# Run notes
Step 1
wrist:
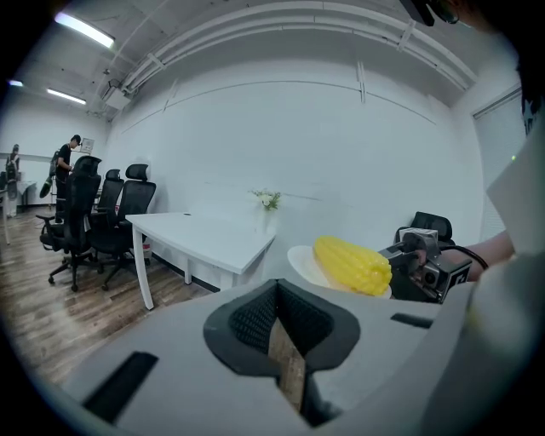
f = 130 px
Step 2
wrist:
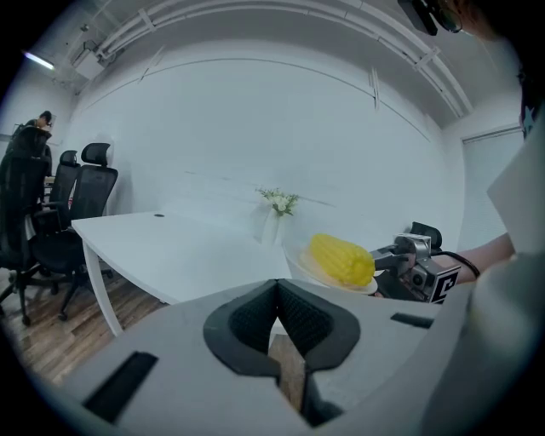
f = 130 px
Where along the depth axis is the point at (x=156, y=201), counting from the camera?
Relative to the camera, the point at (x=156, y=201) sits at a depth of 78.6 centimetres.

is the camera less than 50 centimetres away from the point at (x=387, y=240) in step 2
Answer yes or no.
No.

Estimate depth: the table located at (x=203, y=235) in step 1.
Seen from the camera, the table located at (x=203, y=235) in step 1 lies at a depth of 66.4 centimetres.

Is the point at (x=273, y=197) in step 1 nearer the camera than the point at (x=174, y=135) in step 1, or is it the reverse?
Comparing the point at (x=273, y=197) in step 1 with the point at (x=174, y=135) in step 1, the nearer to the camera is the point at (x=273, y=197) in step 1.

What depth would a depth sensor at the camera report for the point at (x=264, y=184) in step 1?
The point at (x=264, y=184) in step 1 is at a depth of 103.7 centimetres.

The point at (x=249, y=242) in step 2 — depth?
From the lens, the point at (x=249, y=242) in step 2 is about 70.9 centimetres away.

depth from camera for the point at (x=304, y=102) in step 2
Looking through the camera, the point at (x=304, y=102) in step 2 is about 76.5 centimetres away.

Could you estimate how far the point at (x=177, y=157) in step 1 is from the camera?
The distance from the camera to the point at (x=177, y=157) in step 1 is 121.9 centimetres.

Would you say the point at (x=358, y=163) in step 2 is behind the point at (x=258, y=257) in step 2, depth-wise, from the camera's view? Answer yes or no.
Yes.

